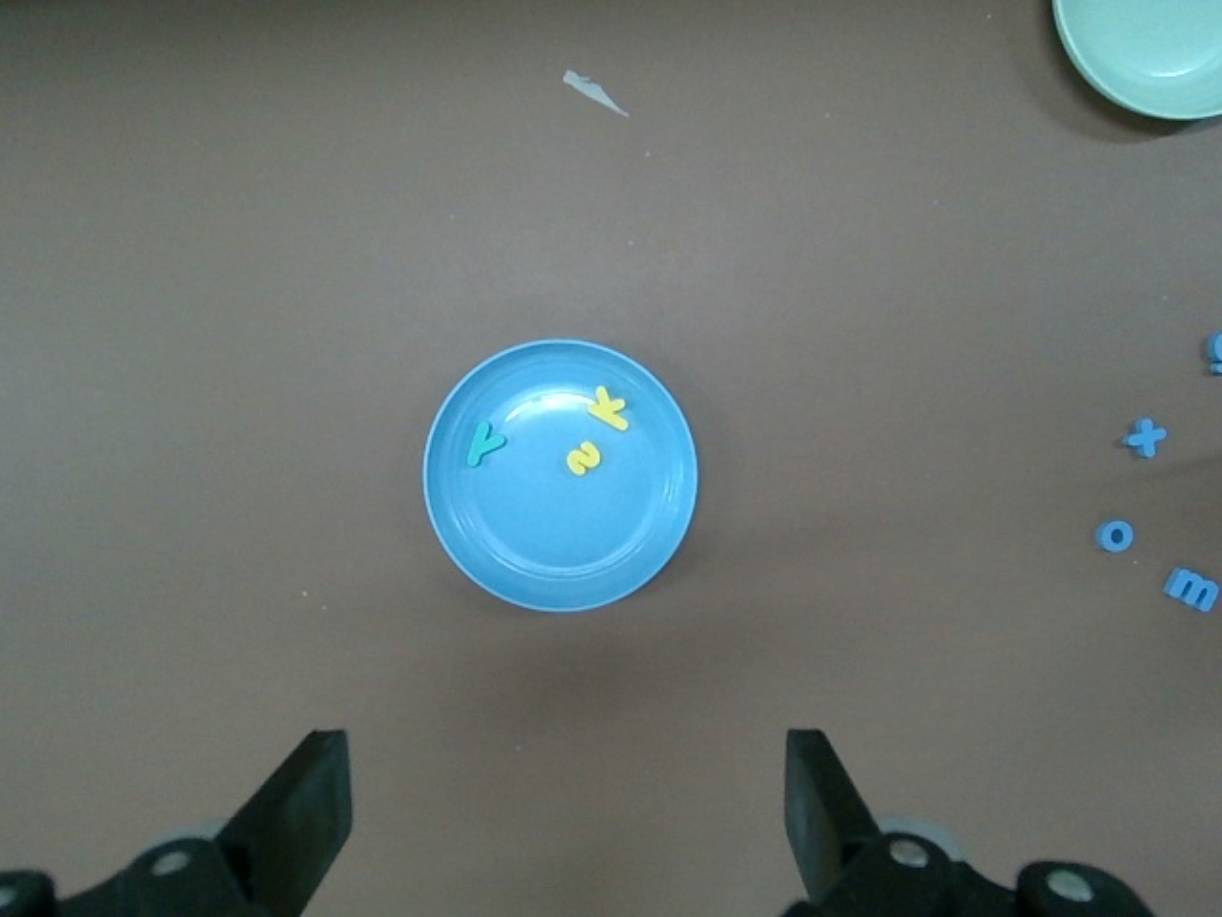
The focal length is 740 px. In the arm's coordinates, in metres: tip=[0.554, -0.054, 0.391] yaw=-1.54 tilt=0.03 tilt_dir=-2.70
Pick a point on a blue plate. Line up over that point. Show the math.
Blue plate: pixel (562, 449)
Where the gripper would land: (597, 488)
Error right in the picture ~ -0.026 m
Error up in the picture ~ 0.030 m
Picture right, in the arm's axes = (cos(yaw), sin(yaw)) = (cos(-1.54), sin(-1.54)) = (0.031, -1.000)
Picture up, in the arm's axes = (-sin(yaw), cos(yaw)) = (1.000, 0.031)
Move = error right * picture right + error up * picture up = -0.026 * (0.031, -1.000) + 0.030 * (1.000, 0.031) = (0.029, 0.027) m
New position = tip + move = (0.554, -0.054) + (0.029, 0.027) = (0.583, -0.027) m
Length of the move = sqrt(0.029**2 + 0.027**2) = 0.040 m
Lined up before the move (within 0.02 m)? 0.040 >= 0.02, so no
